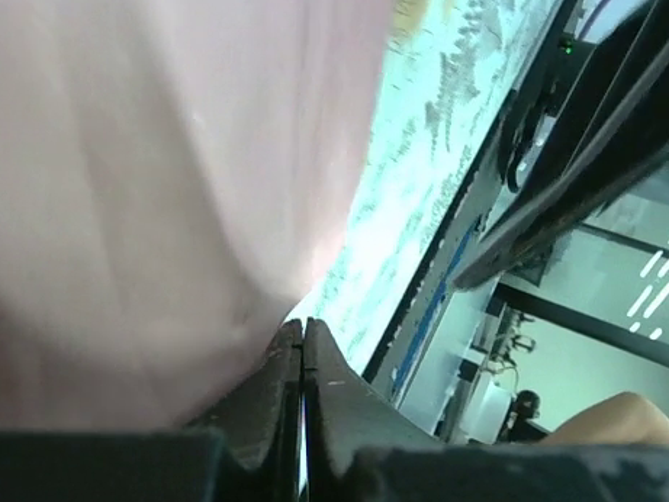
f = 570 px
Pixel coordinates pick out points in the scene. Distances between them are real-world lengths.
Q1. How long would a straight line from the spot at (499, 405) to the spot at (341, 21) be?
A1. Roughly 1.036 metres.

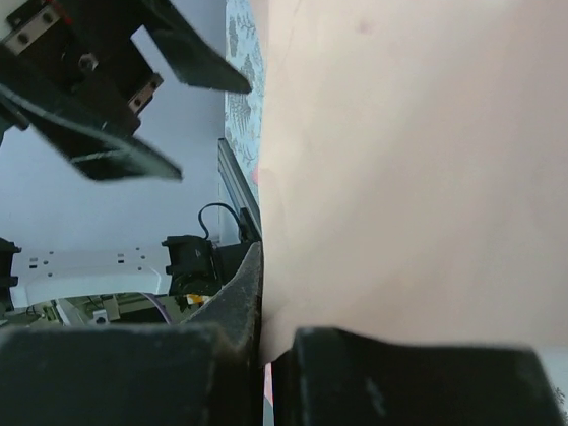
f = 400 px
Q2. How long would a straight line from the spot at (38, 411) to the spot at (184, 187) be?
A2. Roughly 0.885 metres.

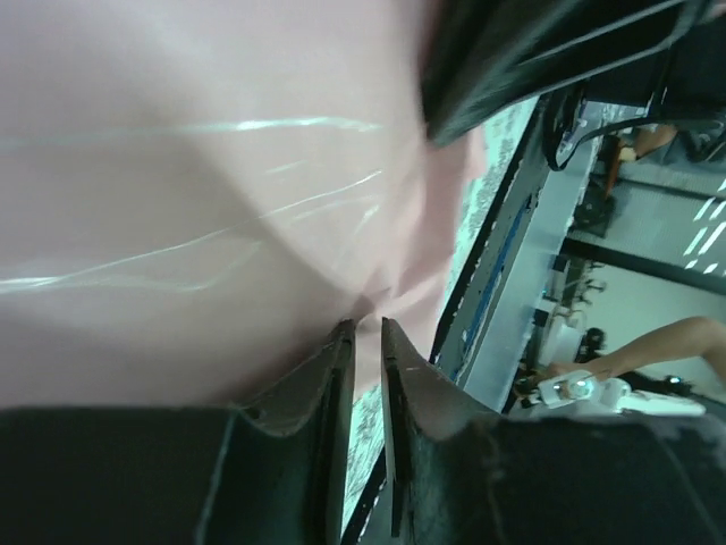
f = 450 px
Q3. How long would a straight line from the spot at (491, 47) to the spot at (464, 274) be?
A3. Roughly 0.194 metres.

